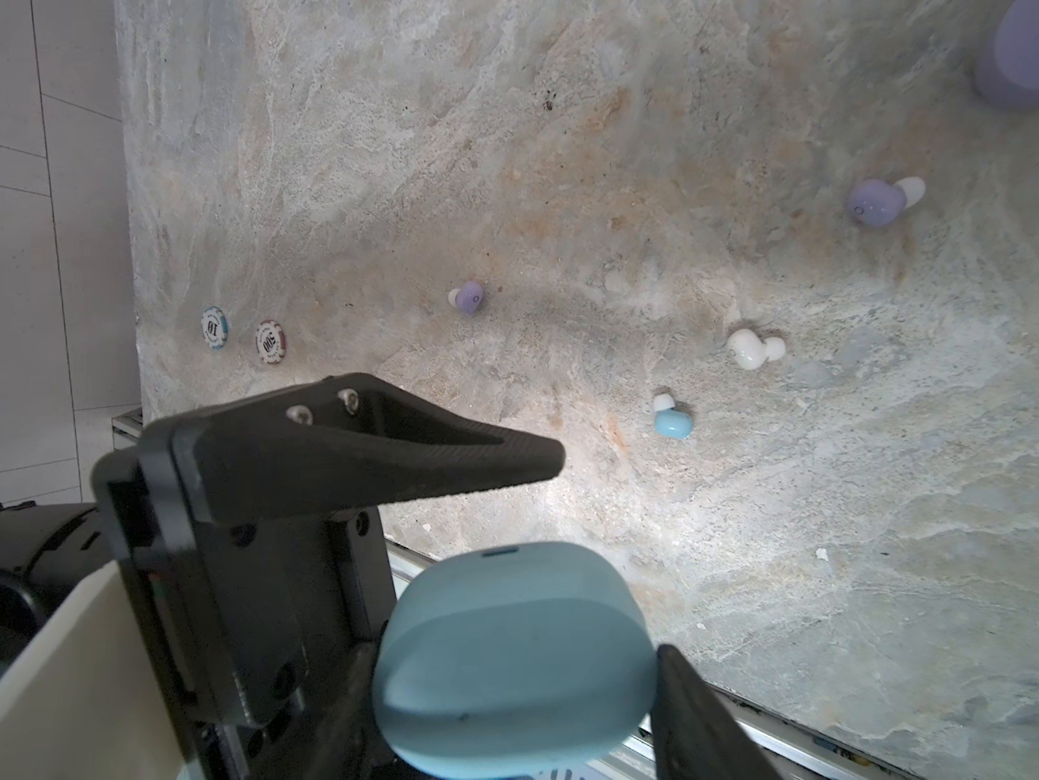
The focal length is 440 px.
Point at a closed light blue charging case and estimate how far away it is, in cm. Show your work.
Pixel: (513, 649)
Edge pixels: (373, 680), (650, 641)
Apparent size = √((650 − 373)² + (680 − 641)²) = 280 px
Physical size ≈ 5.5 cm
Distance from the camera = focal length × physical size ÷ apparent size = 440 × 5.5 ÷ 280 = 8.6 cm
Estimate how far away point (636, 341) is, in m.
0.274
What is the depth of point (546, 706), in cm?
8.5
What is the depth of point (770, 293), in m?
0.237
